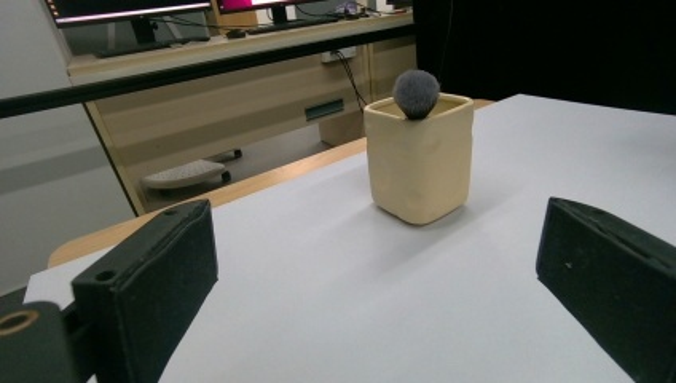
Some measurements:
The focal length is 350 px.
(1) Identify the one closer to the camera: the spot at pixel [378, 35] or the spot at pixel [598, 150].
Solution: The spot at pixel [598, 150].
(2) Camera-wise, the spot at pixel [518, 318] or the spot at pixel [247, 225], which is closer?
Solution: The spot at pixel [518, 318].
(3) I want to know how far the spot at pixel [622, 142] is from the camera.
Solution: Roughly 44.6 centimetres.
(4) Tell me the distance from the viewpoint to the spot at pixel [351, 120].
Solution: Roughly 196.0 centimetres.
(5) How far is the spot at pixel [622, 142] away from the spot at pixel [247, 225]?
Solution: Roughly 48.4 centimetres.
